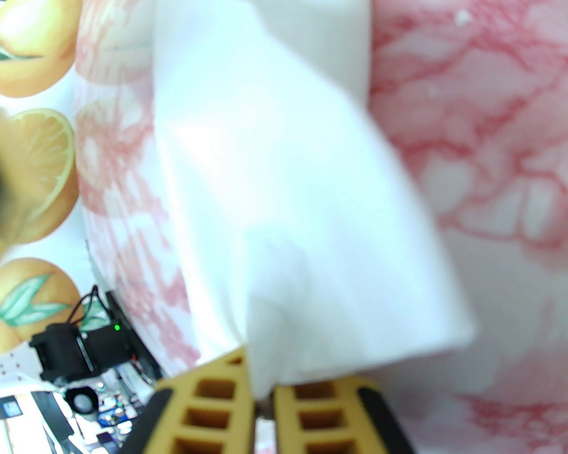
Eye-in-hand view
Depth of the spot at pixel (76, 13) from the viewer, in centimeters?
Depth: 40.2 cm.
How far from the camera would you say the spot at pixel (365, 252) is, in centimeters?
5.9 cm.
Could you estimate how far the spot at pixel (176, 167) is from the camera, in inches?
The spot at pixel (176, 167) sits about 4.3 in away.
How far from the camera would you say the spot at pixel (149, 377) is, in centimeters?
Roughly 33.2 cm from the viewpoint.
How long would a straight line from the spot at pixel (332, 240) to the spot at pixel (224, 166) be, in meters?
They're about 0.041 m apart.
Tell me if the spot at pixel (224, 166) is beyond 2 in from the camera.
Yes.
